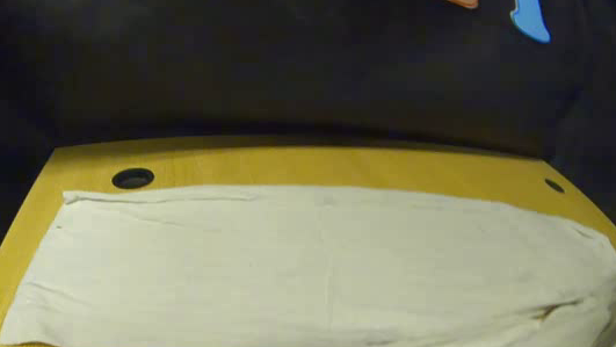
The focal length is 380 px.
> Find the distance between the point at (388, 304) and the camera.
Approx. 12.7 inches
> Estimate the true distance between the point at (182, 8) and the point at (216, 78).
Approx. 4.5 inches
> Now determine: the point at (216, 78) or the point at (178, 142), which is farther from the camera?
The point at (178, 142)
